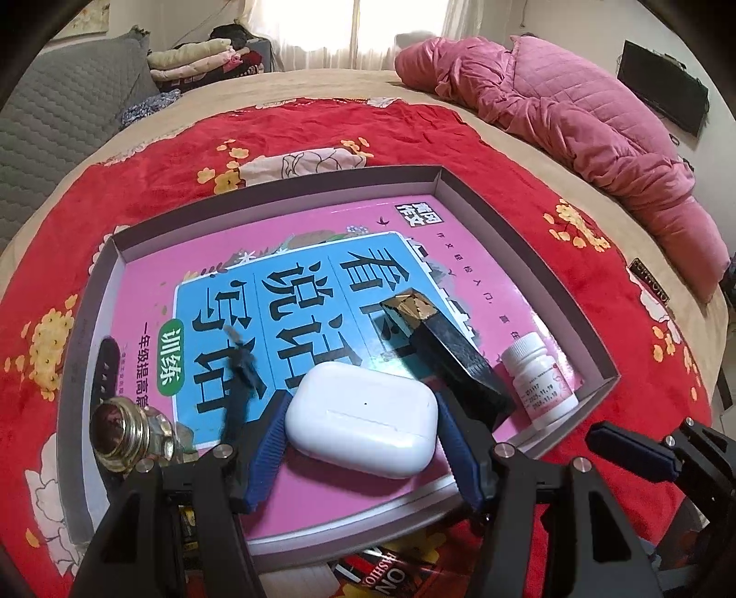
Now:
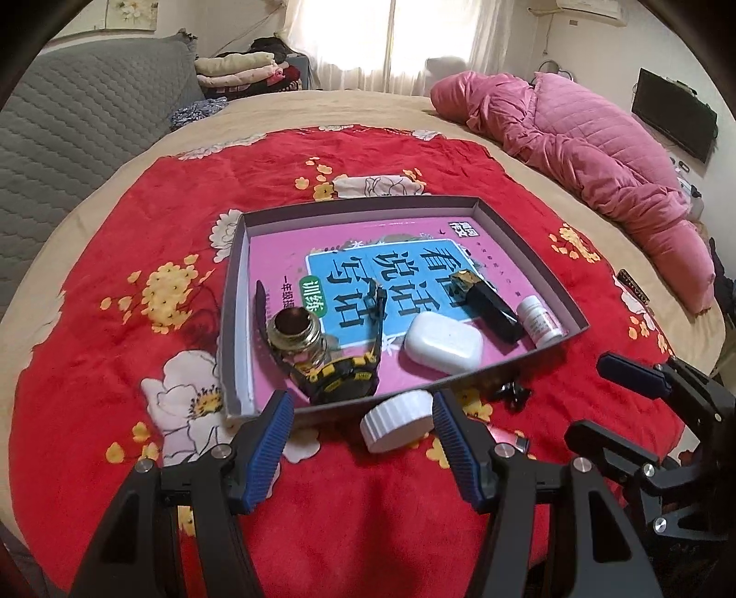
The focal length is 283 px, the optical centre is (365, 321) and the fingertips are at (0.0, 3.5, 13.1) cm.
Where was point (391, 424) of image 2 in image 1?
out of view
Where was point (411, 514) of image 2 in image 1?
out of view
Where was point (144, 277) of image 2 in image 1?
[31, 330]
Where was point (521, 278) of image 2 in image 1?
[509, 288]
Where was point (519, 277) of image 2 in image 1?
[506, 287]
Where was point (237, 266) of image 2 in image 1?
[91, 315]
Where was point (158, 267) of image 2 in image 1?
[43, 316]
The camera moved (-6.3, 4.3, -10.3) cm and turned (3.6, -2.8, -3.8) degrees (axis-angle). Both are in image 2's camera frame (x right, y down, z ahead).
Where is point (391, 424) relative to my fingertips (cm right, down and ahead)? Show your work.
In image 1: out of view, so can't triangulate
Estimated depth ~ 14.7 cm
Right of the camera ~ 1.4 cm
Down from the camera ~ 5.6 cm
Offset = (right, down, depth) - fingertips = (1.4, 5.6, 14.7) - (0.0, 3.5, 13.1) = (1.4, 2.1, 1.6) cm
Would the fingertips close on that exact spot? no
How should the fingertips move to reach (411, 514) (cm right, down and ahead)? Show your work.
In image 1: out of view, so can't triangulate
Estimated depth ~ 14.3 cm
Right of the camera ~ 2.8 cm
Down from the camera ~ 11.9 cm
Offset = (right, down, depth) - fingertips = (2.8, 11.9, 14.3) - (0.0, 3.5, 13.1) = (2.8, 8.4, 1.2) cm
Would the fingertips close on that exact spot? no
